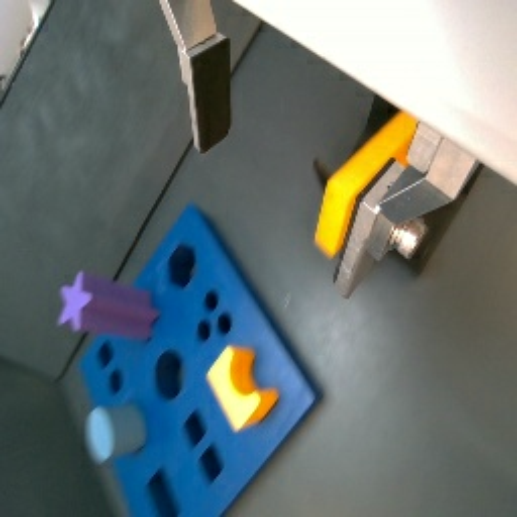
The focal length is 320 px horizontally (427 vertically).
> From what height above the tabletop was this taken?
36.0 centimetres
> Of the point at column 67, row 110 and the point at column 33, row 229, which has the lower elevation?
The point at column 33, row 229
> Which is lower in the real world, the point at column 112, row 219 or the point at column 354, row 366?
The point at column 354, row 366
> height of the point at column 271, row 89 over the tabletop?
0.0 centimetres
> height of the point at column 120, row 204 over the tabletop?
3.6 centimetres
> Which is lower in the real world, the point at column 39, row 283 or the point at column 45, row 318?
The point at column 45, row 318
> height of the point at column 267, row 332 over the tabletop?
4.9 centimetres
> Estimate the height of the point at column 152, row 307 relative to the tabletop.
5.5 centimetres
